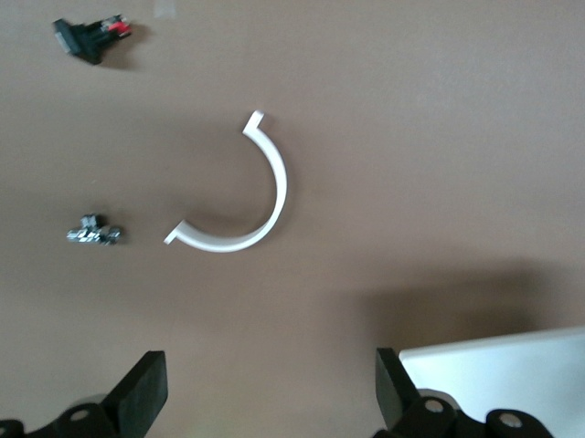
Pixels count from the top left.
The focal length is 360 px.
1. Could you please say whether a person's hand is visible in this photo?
No, there is no hand in view.
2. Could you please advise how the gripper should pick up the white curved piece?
Gently pinch across its thin band.
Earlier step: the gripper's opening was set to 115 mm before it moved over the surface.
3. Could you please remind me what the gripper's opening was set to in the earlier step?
115 mm
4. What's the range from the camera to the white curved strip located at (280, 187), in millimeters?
401 mm
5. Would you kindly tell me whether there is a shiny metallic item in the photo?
Yes, there is.
